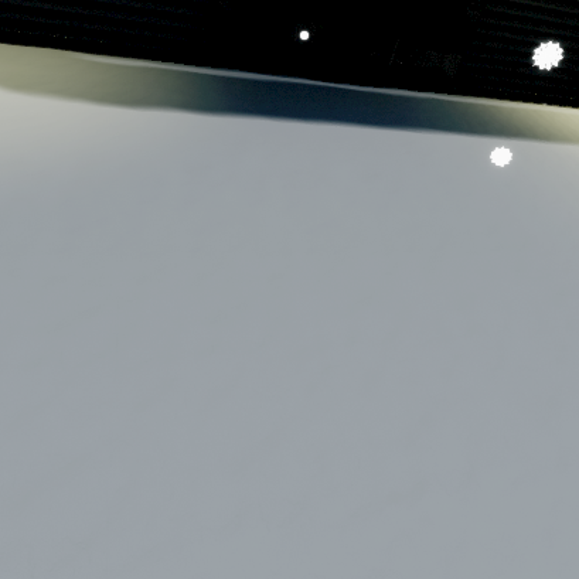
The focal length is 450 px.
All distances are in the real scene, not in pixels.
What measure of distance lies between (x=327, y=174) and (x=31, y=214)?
6.33ft

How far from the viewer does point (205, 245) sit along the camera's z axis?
7.74 feet

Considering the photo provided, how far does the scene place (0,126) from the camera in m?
2.81

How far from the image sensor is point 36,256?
6.72ft

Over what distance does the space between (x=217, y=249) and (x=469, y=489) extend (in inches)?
58.7

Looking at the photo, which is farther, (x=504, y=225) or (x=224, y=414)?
(x=504, y=225)

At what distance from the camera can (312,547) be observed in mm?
1480

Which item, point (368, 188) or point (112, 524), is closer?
point (112, 524)

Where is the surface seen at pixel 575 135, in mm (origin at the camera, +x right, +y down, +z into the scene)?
(3291, -1805, 5128)

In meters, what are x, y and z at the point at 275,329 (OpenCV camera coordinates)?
(-0.07, 0.16, 2.06)

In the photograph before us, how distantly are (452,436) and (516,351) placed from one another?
683mm

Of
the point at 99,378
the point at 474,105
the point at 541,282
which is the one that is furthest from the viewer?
the point at 474,105

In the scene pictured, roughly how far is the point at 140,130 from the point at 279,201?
1212 mm

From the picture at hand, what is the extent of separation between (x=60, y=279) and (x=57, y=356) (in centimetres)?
42

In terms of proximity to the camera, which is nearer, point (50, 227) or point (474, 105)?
point (50, 227)

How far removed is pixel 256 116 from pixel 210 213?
1.54 meters

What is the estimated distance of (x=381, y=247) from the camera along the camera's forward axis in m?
2.68

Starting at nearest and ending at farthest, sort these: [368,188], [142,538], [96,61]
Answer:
[142,538]
[368,188]
[96,61]

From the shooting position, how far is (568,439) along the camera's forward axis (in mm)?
1967

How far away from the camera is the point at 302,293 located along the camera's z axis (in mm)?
2249

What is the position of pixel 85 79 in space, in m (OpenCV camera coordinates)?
(-1.74, -1.79, 3.59)

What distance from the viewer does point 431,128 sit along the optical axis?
4349 millimetres

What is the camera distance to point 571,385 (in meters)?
2.20
